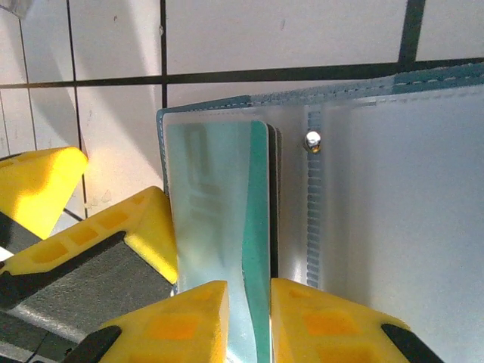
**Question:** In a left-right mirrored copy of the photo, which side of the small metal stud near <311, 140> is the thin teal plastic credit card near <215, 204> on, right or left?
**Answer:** right

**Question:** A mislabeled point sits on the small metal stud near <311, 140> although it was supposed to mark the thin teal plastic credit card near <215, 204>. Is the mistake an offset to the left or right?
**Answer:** right

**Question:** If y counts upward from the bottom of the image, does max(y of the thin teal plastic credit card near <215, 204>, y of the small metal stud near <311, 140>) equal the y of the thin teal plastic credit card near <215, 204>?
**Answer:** no

